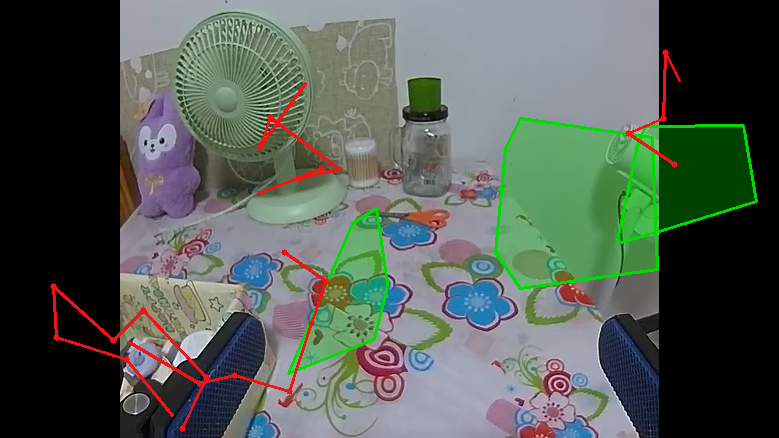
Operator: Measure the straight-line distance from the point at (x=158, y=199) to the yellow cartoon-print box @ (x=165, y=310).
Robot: 373 millimetres
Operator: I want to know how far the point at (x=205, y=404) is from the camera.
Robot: 81 millimetres
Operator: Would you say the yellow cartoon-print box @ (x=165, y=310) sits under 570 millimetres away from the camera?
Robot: yes
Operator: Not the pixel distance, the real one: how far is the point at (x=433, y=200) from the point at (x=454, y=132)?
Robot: 188 millimetres
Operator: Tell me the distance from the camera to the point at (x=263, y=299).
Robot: 460 millimetres
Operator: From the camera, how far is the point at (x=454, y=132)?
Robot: 764 millimetres
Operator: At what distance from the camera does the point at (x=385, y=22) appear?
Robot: 653 millimetres
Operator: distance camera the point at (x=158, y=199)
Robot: 645 millimetres
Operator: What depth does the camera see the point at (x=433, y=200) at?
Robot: 648 millimetres
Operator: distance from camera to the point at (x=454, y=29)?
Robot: 666 millimetres
